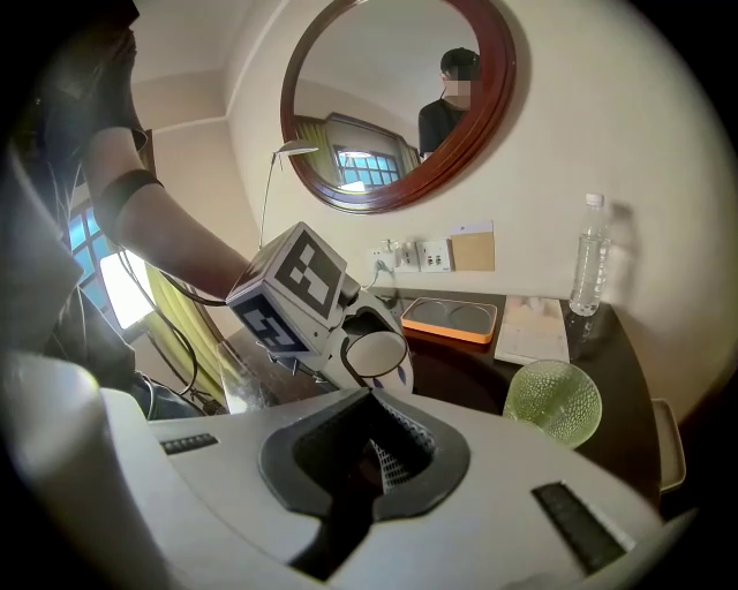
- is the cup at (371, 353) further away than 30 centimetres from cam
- No.
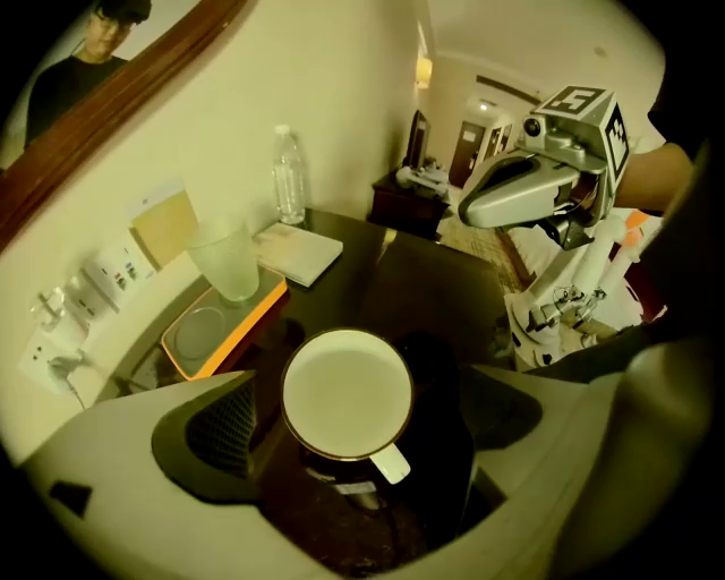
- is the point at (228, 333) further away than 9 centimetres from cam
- Yes.
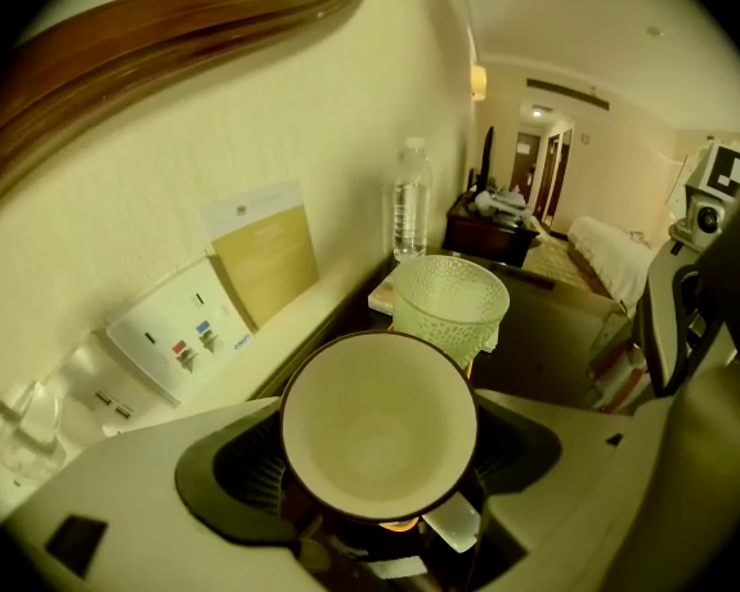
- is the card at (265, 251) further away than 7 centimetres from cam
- Yes.
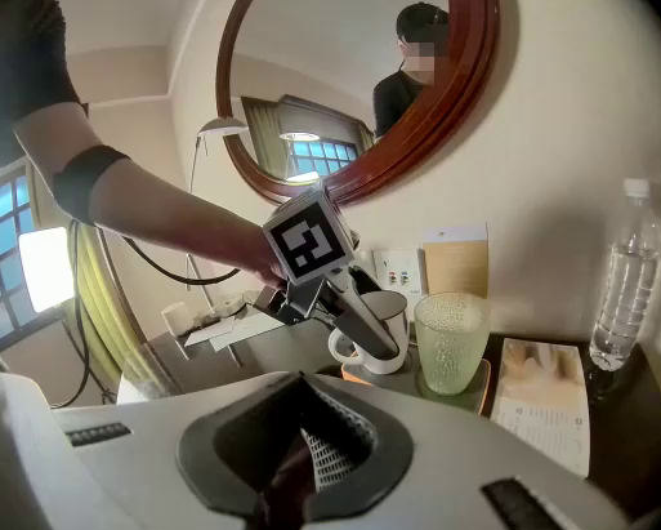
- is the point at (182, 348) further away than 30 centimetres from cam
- Yes.
